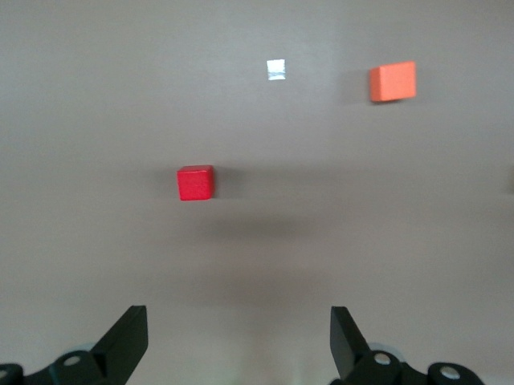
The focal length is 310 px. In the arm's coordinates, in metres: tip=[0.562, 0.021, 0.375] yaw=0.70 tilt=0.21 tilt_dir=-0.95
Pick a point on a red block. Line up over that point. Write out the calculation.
Red block: at (195, 180)
Going straight down, the gripper lands at: (256, 167)
Error right in the image ≈ -0.094 m
Error up in the image ≈ -0.009 m
Image right, in the arm's axes = (cos(yaw), sin(yaw)) = (cos(0.70), sin(0.70)) = (0.765, 0.644)
Image up, in the arm's axes = (-sin(yaw), cos(yaw)) = (-0.644, 0.765)
Move = error right × image right + error up × image up = -0.094 × (0.765, 0.644) + (-0.009) × (-0.644, 0.765) = (-0.066, -0.067) m
New position = tip + move = (0.562, 0.021) + (-0.066, -0.067) = (0.496, -0.046) m
Distance to move = √((-0.066)² + (-0.067)²) = 0.094 m
Lined up before the move (within 0.02 m)? 0.094 ≥ 0.02, so no
